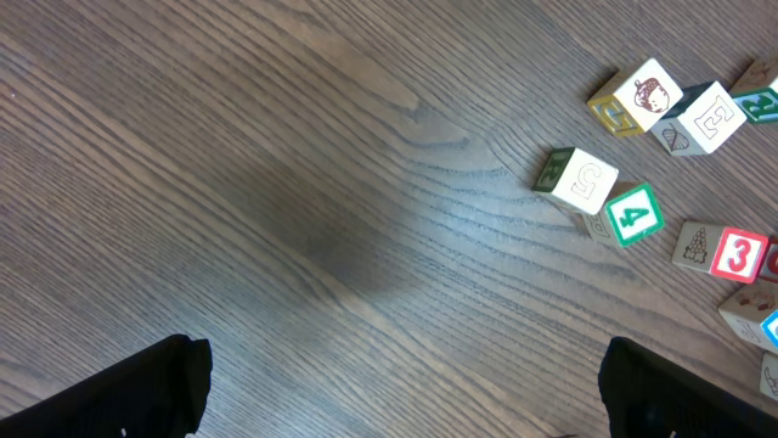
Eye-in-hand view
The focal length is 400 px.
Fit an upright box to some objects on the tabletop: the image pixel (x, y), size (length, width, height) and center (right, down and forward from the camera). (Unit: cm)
1. wooden alphabet block: [635, 99]; [3.6, 3.4, 3.1]; [14.3, -7.2, 23.6] cm
2. wooden alphabet block: [571, 178]; [3.5, 3.2, 3.1]; [10.9, -2.3, 24.0] cm
3. wooden alphabet block: [732, 253]; [3.4, 3.0, 3.1]; [20.8, 2.0, 25.0] cm

